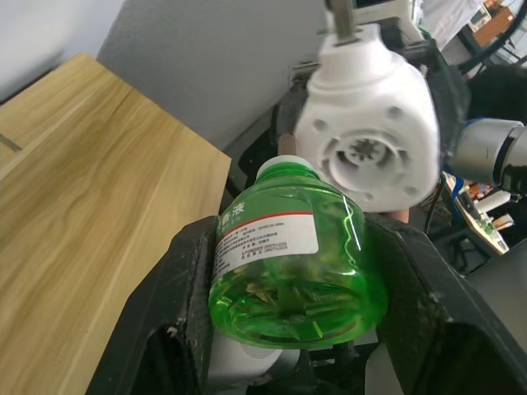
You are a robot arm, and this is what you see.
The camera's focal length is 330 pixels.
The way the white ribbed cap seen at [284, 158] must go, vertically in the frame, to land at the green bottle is down.
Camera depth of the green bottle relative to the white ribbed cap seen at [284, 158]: closer.
